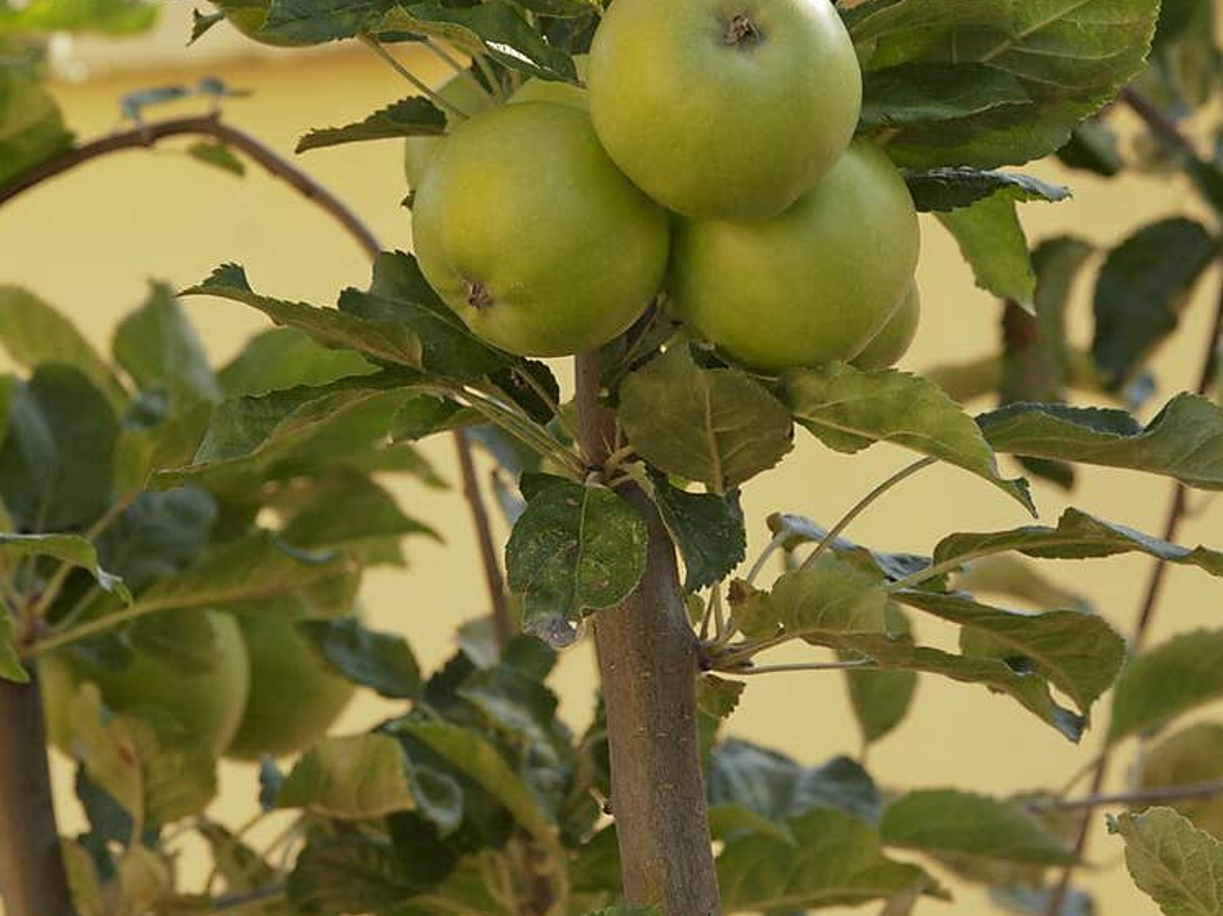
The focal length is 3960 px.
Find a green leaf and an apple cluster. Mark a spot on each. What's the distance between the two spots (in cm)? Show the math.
Green leaf: pixel (1122, 541), depth ≈ 90.3 cm
Apple cluster: pixel (677, 184), depth ≈ 85.0 cm
Difference across the image ≈ 13.2 cm
Depth difference = 90.3 − 85.0 = 5.3 cm
Distance = √(difference across the image² + depth difference²) = √(13.2² + 5.3²) = 14.2 cm
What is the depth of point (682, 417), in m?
0.90
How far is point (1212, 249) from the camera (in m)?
1.38
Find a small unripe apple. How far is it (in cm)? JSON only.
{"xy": [723, 81], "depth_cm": 83.2}
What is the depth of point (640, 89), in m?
0.84
